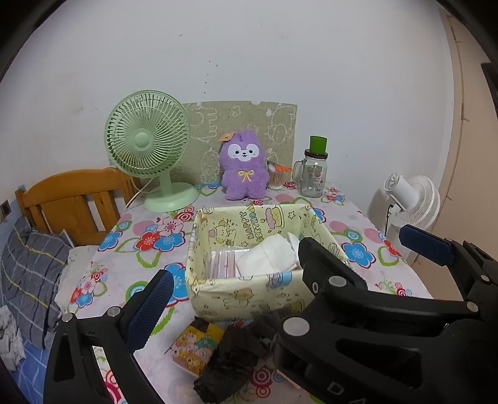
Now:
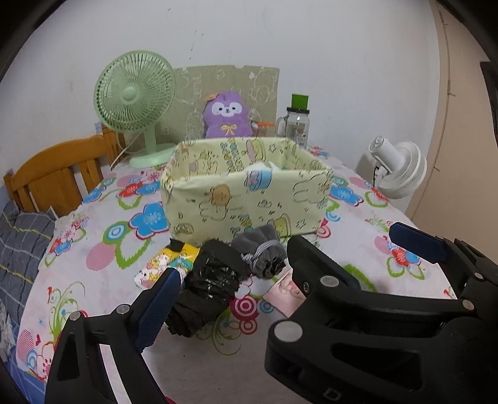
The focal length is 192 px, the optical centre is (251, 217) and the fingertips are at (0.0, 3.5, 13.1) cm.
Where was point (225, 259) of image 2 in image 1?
[247, 346]
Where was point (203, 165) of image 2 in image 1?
[222, 232]
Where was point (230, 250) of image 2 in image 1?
[251, 338]
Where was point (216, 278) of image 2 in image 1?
[239, 359]
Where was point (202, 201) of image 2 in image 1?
[226, 297]
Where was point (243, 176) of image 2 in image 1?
[266, 279]
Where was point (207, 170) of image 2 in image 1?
[226, 238]
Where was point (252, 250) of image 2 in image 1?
[270, 335]
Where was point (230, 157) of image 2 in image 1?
[249, 225]
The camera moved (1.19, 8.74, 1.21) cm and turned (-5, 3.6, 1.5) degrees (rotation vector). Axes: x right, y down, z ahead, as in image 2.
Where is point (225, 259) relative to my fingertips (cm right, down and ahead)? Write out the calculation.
Same point in image 1: (247, 346)
Lens distortion: too large to triangulate
Estimated depth ≈ 17.7 cm
Right of the camera = (x - centre x) × depth / focal length = (225 - 251) × 17.7 / 192 = -2.4 cm
Down from the camera = (y - centre y) × depth / focal length = (259 - 217) × 17.7 / 192 = 3.9 cm
From the fingertips = (right, down, depth) - fingertips = (-2.4, 3.9, 17.7) - (0.0, 3.5, 13.1) = (-2.4, 0.4, 4.6) cm
Would the fingertips close on that exact spot? no
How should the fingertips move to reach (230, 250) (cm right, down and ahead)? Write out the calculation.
Same point in image 1: (251, 338)
Lens distortion: too large to triangulate
Estimated depth ≈ 18.7 cm
Right of the camera = (x - centre x) × depth / focal length = (230 - 251) × 18.7 / 192 = -2.0 cm
Down from the camera = (y - centre y) × depth / focal length = (250 - 217) × 18.7 / 192 = 3.2 cm
From the fingertips = (right, down, depth) - fingertips = (-2.0, 3.2, 18.7) - (0.0, 3.5, 13.1) = (-2.0, -0.3, 5.6) cm
Would the fingertips close on that exact spot? no
